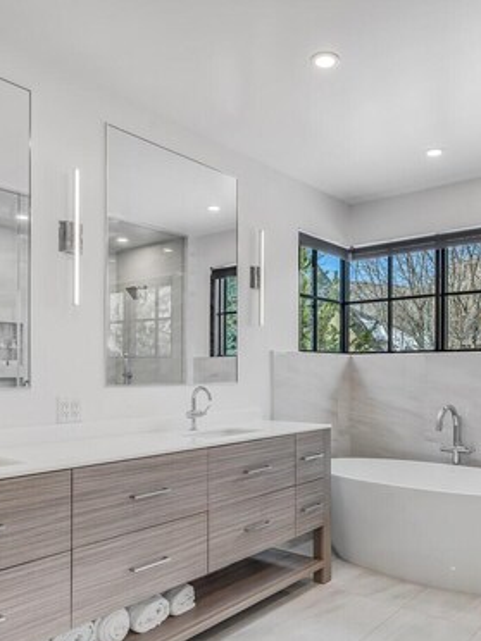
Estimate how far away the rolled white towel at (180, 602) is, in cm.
226.0
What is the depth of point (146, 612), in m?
2.117
